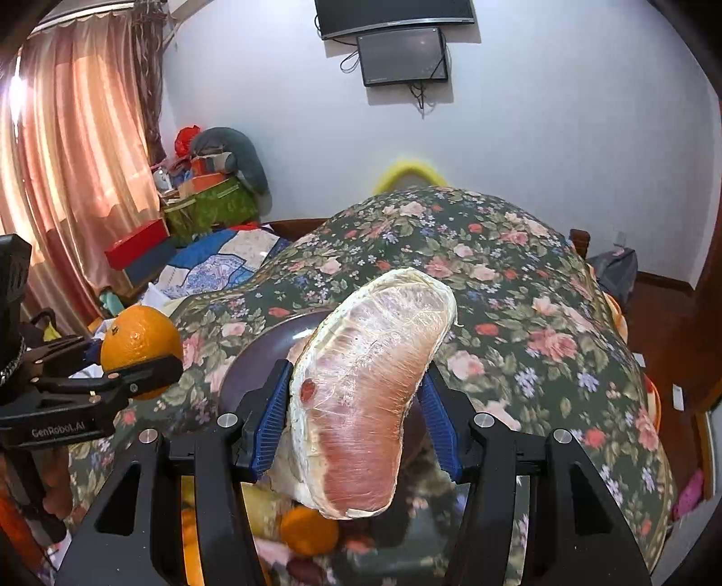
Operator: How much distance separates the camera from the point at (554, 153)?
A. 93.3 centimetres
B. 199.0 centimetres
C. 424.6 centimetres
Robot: A. 93.3 centimetres
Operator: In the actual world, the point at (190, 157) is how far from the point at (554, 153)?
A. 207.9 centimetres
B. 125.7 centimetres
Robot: A. 207.9 centimetres
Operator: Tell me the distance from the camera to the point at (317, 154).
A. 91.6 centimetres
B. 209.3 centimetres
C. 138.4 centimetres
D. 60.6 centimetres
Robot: C. 138.4 centimetres
